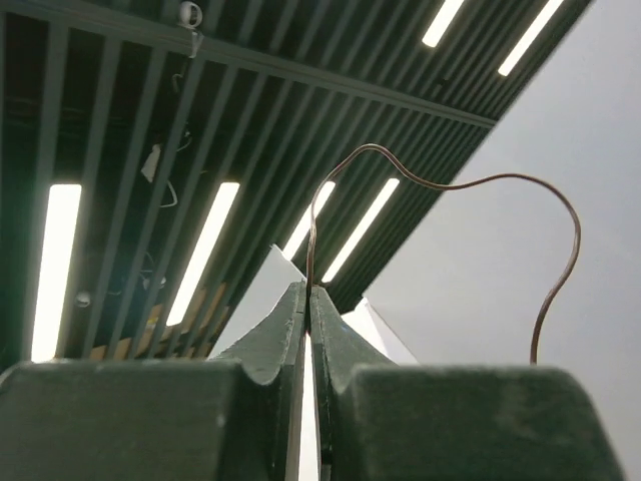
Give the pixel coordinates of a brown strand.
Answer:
[443,187]

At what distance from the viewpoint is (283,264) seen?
965 mm

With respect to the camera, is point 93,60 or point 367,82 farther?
point 367,82

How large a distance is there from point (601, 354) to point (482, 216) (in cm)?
26.6

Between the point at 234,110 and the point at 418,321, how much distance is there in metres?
1.302

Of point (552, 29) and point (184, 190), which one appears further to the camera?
point (552, 29)

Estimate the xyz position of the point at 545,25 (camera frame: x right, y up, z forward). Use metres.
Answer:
(1.549, 1.454, 2.582)

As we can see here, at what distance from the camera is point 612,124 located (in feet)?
1.750

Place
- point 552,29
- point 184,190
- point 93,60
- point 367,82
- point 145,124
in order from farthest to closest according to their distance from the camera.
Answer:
point 552,29 > point 367,82 > point 184,190 > point 145,124 > point 93,60

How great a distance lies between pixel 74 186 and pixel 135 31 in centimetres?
61.1

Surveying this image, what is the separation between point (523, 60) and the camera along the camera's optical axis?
2.722 metres

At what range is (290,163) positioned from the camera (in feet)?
6.946

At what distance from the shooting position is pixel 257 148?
73.48 inches

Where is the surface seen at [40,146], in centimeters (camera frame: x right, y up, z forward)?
(-88.6, 31.7, 126.5)

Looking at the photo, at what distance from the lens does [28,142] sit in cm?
127.2

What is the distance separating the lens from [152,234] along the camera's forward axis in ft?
6.232

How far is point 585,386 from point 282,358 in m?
0.688

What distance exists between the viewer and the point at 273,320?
10.3 centimetres
